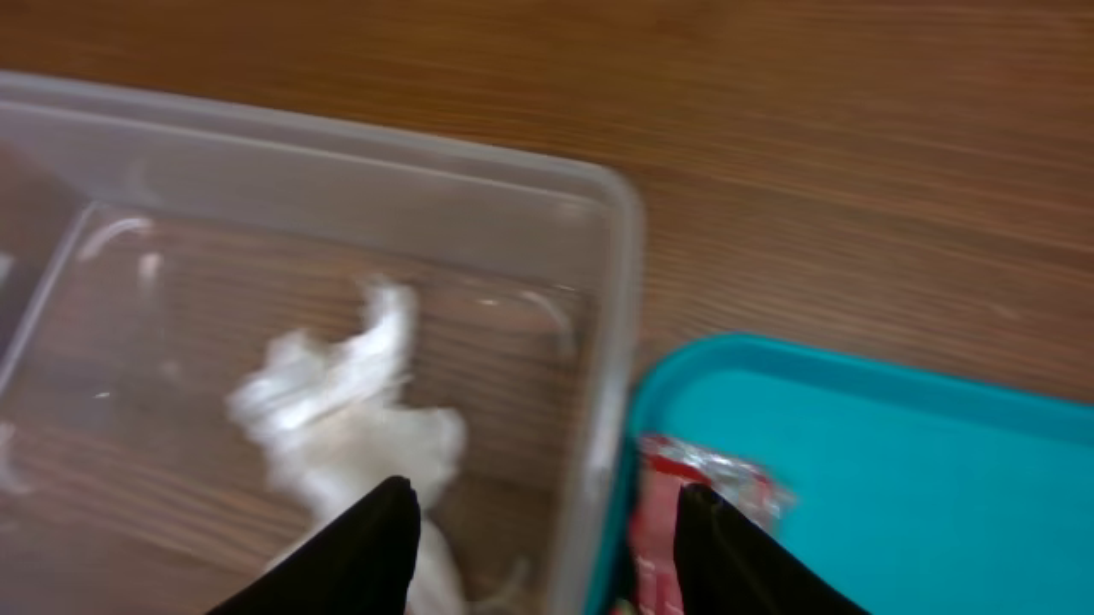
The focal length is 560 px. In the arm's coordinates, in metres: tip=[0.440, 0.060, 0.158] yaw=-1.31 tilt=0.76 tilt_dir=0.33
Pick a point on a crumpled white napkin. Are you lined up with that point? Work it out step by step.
Crumpled white napkin: at (351, 402)
Where the gripper would land if it went straight down: (568, 492)
Offset right in the image ~ -0.102 m
Offset up in the image ~ 0.038 m
Image right, in the arm's axes = (cos(yaw), sin(yaw)) = (cos(-1.31), sin(-1.31)) = (0.258, -0.966)
Image up, in the arm's axes = (-sin(yaw), cos(yaw)) = (0.966, 0.258)
Move = offset right * image right + offset up * image up = -0.102 * (0.258, -0.966) + 0.038 * (0.966, 0.258) = (0.010, 0.108) m
Goal = tip + move = (0.440, 0.060) + (0.010, 0.108) = (0.450, 0.168) m
Distance to move = sqrt(0.010**2 + 0.108**2) = 0.108 m
Lined up (within 0.02 m)? 0.108 >= 0.02, so no
